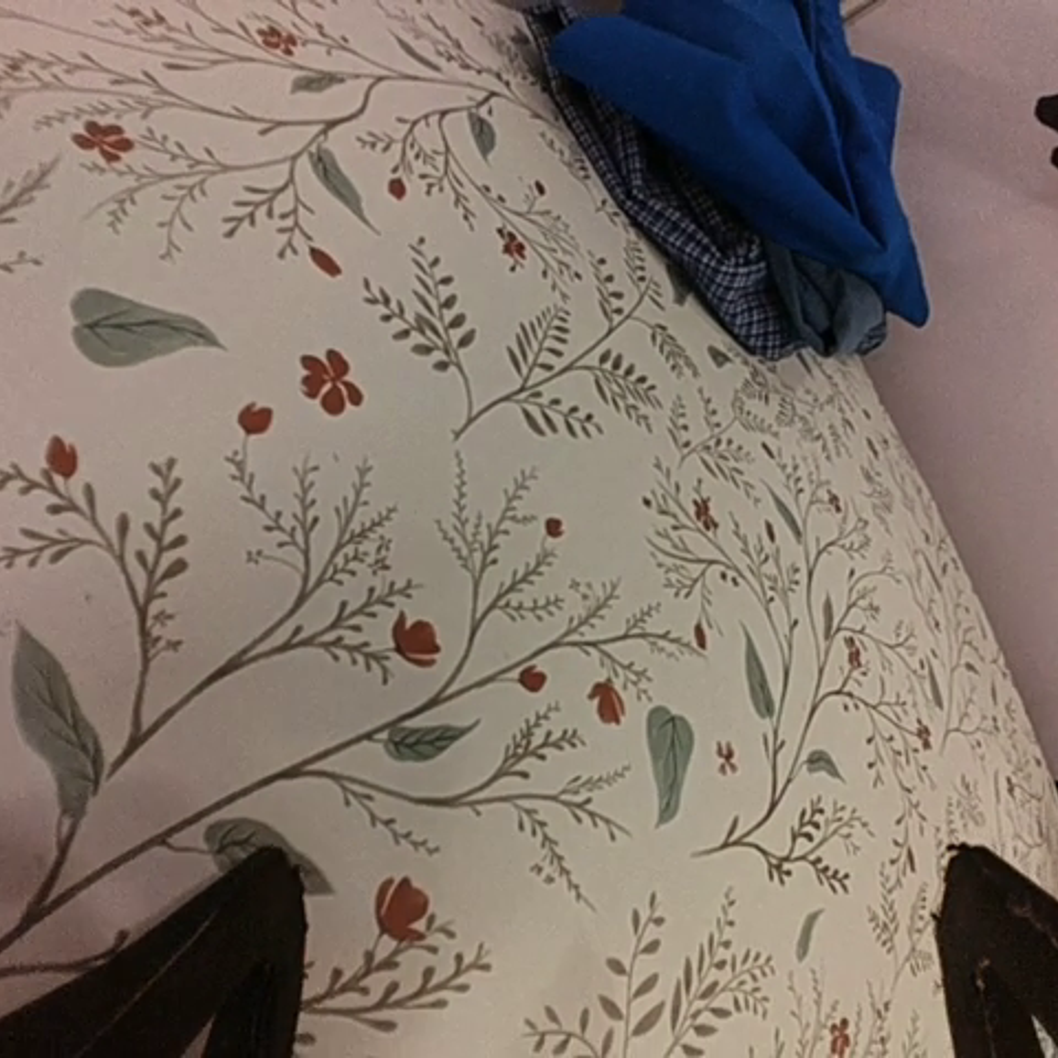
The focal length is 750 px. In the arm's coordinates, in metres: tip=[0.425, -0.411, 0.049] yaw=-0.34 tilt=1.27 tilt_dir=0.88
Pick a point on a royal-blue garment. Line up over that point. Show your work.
Royal-blue garment: at (754, 89)
Going straight down, the gripper lands at: (426, 918)
Offset right in the image ≈ 0.041 m
Offset up in the image ≈ 0.301 m
Image right, in the arm's axes = (cos(yaw), sin(yaw)) = (cos(-0.34), sin(-0.34)) = (0.943, -0.333)
Image up, in the arm's axes = (-sin(yaw), cos(yaw)) = (0.333, 0.943)
Move = offset right × image right + offset up × image up = 0.041 × (0.943, -0.333) + 0.301 × (0.333, 0.943) = (0.139, 0.270) m
Goal = tip + move = (0.425, -0.411) + (0.139, 0.270) = (0.564, -0.141) m
Distance to move = √(0.139² + 0.270²) = 0.304 m
Lined up already (within 0.02 m)? 0.304 ≥ 0.02, so no
